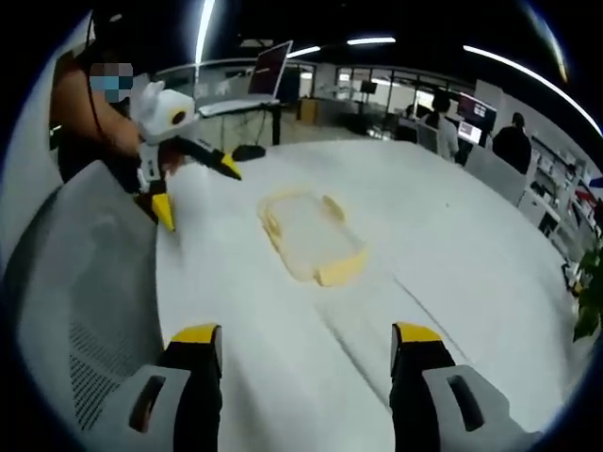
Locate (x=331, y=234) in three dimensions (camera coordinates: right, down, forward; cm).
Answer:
(3.9, 0.5, 29.2)

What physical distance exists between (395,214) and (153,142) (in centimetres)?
41.8

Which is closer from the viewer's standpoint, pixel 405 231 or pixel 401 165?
pixel 405 231

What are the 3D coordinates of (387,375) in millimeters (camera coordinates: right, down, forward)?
(79, 138, 142)

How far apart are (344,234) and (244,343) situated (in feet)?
0.669

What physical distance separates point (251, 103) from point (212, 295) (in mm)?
641

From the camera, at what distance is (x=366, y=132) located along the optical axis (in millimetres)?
4157

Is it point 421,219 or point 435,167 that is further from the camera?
point 435,167

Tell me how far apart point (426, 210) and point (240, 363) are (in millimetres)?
426

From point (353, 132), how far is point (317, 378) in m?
4.886

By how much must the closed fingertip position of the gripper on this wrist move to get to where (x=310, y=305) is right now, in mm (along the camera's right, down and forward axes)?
(-5, 24, 75)

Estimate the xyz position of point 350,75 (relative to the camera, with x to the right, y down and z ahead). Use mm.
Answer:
(1261, -4257, 4112)

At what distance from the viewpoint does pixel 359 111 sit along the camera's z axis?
14.013 feet

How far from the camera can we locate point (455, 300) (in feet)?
0.668

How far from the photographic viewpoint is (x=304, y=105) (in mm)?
4184

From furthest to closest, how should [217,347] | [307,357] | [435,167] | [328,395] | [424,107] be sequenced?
[424,107] → [435,167] → [307,357] → [328,395] → [217,347]

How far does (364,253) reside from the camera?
0.265 m

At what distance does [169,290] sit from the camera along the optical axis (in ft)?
0.639

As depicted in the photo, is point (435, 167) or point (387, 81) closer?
point (435, 167)

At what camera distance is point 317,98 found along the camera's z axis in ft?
14.147

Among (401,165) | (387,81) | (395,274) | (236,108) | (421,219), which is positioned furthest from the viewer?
(387,81)

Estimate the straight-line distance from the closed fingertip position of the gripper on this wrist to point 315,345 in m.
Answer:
0.067

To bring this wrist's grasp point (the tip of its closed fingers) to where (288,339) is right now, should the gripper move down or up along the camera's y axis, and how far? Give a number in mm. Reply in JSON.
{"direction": "down", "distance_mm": 48}

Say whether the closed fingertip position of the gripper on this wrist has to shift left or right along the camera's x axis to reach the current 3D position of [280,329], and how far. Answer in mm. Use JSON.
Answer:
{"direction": "left", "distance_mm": 35}

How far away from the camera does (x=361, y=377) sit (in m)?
0.143

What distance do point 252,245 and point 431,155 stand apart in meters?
0.979

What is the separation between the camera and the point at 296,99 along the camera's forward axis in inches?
179.06
